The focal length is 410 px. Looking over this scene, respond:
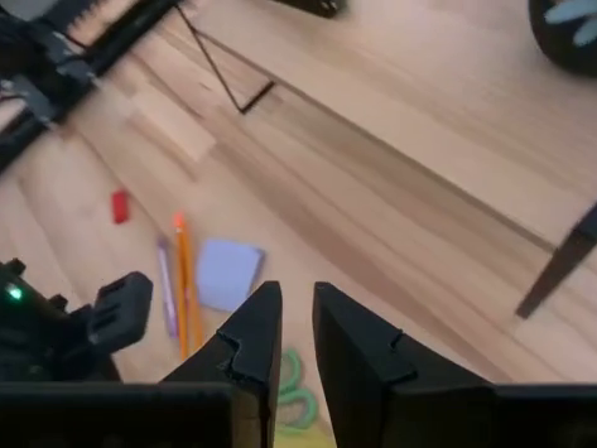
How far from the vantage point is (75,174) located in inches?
23.72

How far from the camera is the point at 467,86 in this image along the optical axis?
299 mm

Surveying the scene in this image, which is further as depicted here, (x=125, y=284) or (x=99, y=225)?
(x=99, y=225)

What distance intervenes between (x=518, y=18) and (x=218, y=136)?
359 mm

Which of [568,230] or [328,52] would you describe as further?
[328,52]

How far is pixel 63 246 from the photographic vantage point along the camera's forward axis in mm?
546

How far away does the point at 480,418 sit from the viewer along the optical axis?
0.042 meters

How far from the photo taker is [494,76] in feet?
0.972

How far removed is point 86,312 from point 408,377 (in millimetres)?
273

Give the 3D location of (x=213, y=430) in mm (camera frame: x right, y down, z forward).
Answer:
(-7, 18, 35)

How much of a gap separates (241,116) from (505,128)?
35.8 centimetres

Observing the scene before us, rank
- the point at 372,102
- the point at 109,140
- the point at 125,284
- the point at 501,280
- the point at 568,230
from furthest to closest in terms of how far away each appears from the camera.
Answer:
the point at 109,140, the point at 501,280, the point at 372,102, the point at 125,284, the point at 568,230

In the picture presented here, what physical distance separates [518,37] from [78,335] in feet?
1.210

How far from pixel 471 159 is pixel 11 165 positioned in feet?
2.359

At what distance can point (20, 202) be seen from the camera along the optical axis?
61.3cm

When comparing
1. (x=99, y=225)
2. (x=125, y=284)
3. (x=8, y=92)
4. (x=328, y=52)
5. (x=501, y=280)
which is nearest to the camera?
(x=125, y=284)

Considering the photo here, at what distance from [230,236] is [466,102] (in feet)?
0.935

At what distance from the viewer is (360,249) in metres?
0.427

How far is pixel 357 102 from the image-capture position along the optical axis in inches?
12.60

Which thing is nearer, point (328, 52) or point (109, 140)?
point (328, 52)

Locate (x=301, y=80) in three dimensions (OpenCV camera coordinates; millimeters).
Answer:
(1, -121, 347)

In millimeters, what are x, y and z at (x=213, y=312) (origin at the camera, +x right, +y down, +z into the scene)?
(-93, 96, 439)

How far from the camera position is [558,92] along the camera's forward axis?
0.277 m
